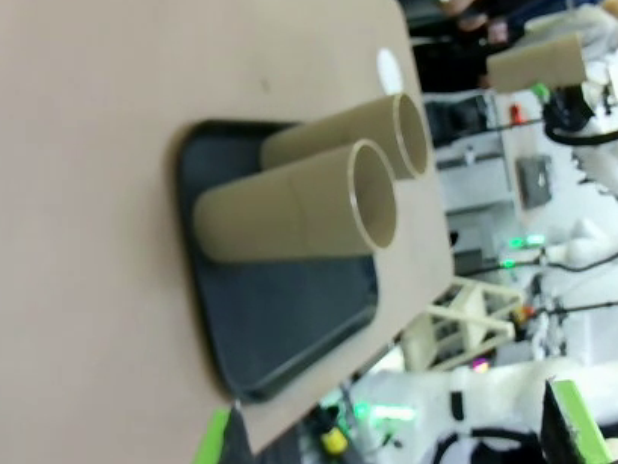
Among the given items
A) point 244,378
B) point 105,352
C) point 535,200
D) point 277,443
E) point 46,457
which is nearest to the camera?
point 46,457

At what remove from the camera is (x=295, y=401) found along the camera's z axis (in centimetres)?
56.0

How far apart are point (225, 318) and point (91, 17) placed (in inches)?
11.09

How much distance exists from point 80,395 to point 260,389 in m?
0.199

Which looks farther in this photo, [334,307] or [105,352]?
[334,307]

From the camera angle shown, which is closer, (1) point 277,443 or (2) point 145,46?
(2) point 145,46

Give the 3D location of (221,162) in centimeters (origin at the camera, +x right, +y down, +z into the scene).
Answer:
(-8.3, -6.4, 50.9)

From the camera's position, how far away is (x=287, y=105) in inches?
24.84

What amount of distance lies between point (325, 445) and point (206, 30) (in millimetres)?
658

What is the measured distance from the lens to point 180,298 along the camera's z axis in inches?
17.60

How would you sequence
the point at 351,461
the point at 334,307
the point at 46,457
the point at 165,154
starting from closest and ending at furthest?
the point at 46,457, the point at 165,154, the point at 334,307, the point at 351,461

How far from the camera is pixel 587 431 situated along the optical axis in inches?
4.04

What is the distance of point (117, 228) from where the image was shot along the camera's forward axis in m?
0.397

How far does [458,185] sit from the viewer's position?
280.3 centimetres

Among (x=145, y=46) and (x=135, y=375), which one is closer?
(x=135, y=375)

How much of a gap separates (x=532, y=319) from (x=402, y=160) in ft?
7.525

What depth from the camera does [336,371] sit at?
64.6 centimetres

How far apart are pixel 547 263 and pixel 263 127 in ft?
6.885

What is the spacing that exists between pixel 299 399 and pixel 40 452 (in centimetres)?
30.9

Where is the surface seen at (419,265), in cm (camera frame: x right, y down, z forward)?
(19.1, 5.9, 94.0)

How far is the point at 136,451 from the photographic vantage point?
1.242 ft

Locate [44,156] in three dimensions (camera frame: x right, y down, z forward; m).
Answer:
(-0.182, -0.049, 0.346)

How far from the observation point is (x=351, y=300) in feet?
2.300
